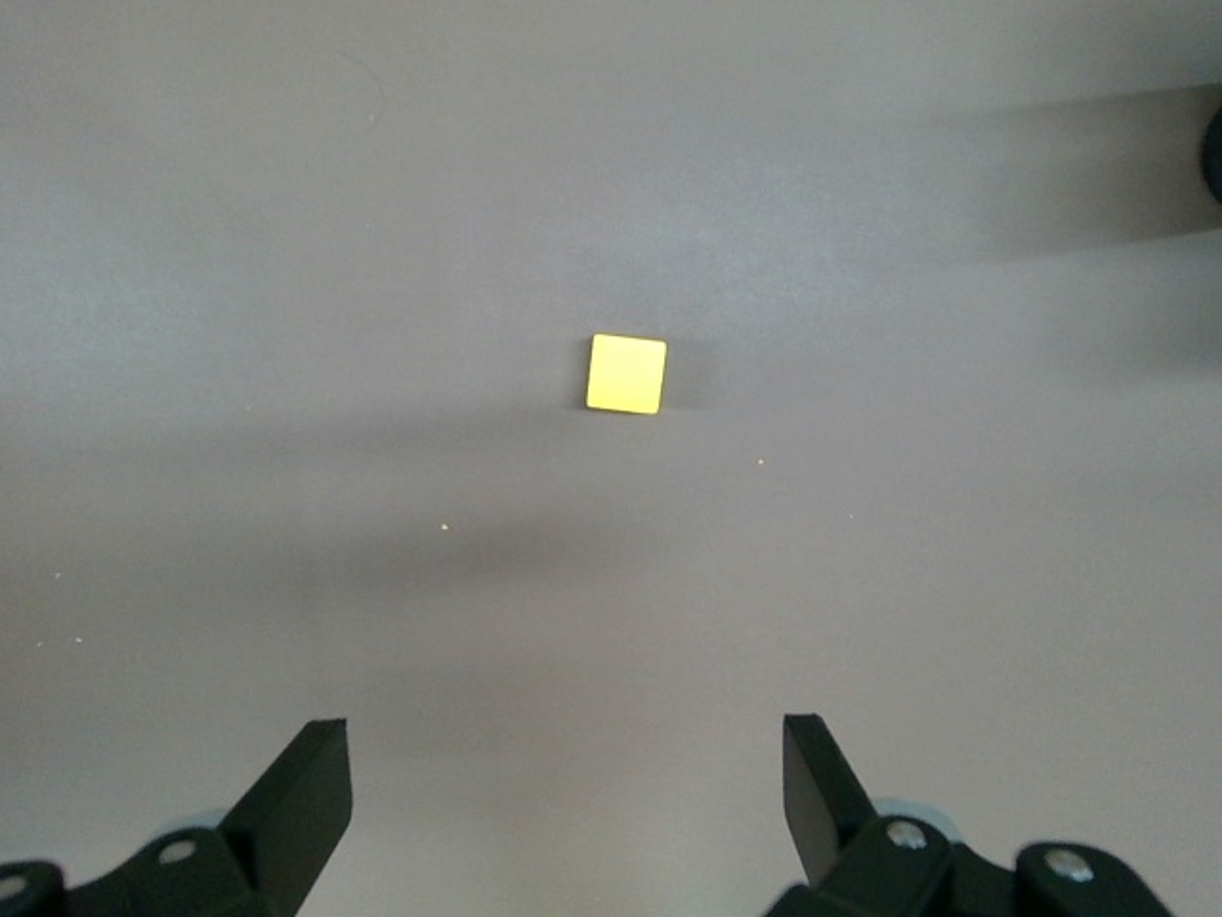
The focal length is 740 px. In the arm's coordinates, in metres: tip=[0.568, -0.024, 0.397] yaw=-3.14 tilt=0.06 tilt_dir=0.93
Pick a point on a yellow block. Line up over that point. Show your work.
Yellow block: pixel (625, 363)
Spot straight below the gripper: (614, 455)
Gap right in the picture ≈ 0.010 m
Gap up in the picture ≈ 0.069 m
Picture right, in the arm's axes = (cos(yaw), sin(yaw)) = (cos(-3.14), sin(-3.14)) = (-1.000, -0.002)
Picture up, in the arm's axes = (-sin(yaw), cos(yaw)) = (0.002, -1.000)
Move = gap right · picture right + gap up · picture up = 0.010 · (-1.000, -0.002) + 0.069 · (0.002, -1.000) = (-0.010, -0.069) m
New position = tip + move = (0.568, -0.024) + (-0.010, -0.069) = (0.558, -0.093) m
Length of the move = √((-0.010)² + (-0.069)²) = 0.070 m
Lined up before the move (within 0.02 m)? 0.070 ≥ 0.02, so no
